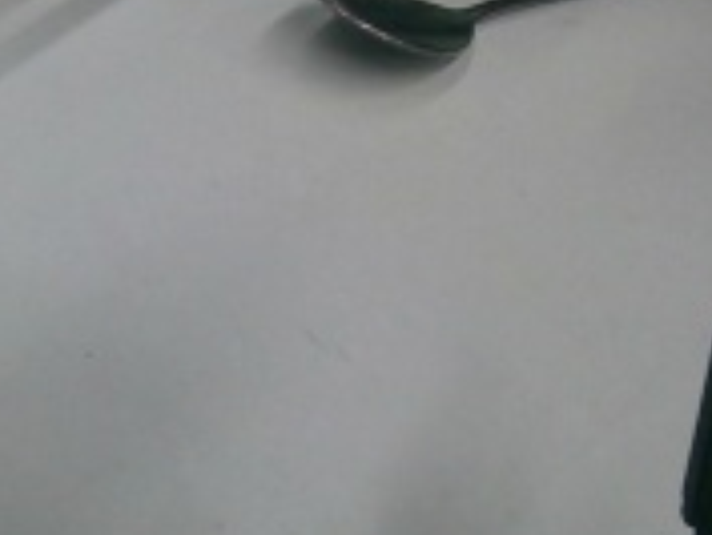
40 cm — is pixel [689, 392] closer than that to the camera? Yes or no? yes
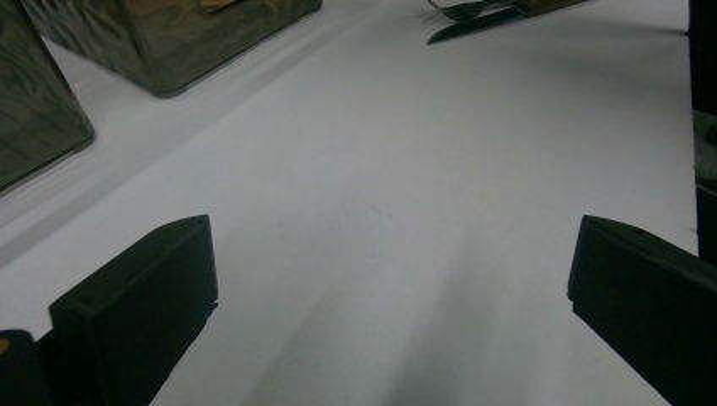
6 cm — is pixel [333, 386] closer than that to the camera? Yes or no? no
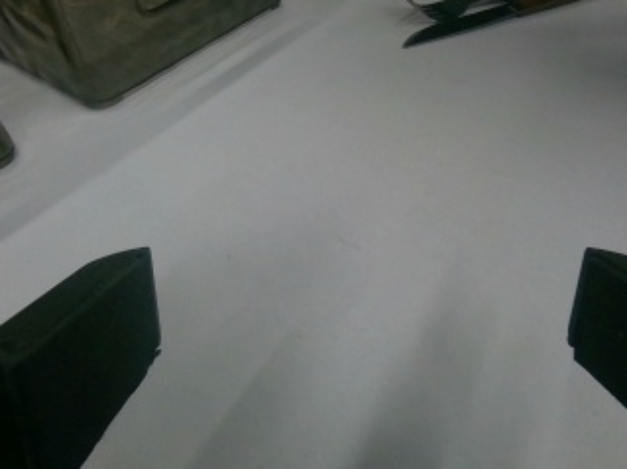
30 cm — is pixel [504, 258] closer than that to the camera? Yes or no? yes
